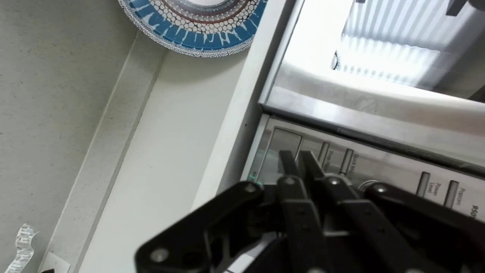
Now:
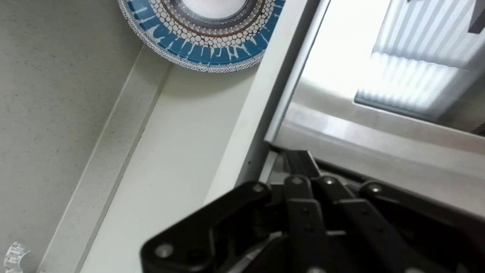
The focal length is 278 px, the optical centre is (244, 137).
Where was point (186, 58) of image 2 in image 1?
[181, 44]
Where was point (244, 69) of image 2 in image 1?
[236, 53]
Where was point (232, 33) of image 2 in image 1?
[224, 19]
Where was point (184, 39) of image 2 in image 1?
[178, 26]
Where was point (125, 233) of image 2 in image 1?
[129, 212]
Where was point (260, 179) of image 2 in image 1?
[256, 137]
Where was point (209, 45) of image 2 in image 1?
[202, 31]
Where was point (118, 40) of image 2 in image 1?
[114, 29]
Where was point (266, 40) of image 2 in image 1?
[255, 25]
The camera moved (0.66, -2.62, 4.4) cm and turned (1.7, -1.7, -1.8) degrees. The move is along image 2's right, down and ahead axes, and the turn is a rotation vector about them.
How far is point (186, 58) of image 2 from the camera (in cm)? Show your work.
Match in image 1: (181, 44)
Lens distortion: small
With the camera's turn undone = (181, 44) rotated by (-1.7, 1.7, 1.8) degrees = (193, 52)
Parallax in x = 193 − 186 = 7 px, too small to triangulate
Estimated depth ≈ 62.1 cm
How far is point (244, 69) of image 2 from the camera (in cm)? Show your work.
Match in image 1: (236, 53)
Lens distortion: small
With the camera's turn undone = (236, 53) rotated by (-1.7, 1.7, 1.8) degrees = (247, 62)
Parallax in y = 62 − 69 = -7 px, too small to triangulate
Estimated depth ≈ 66.4 cm
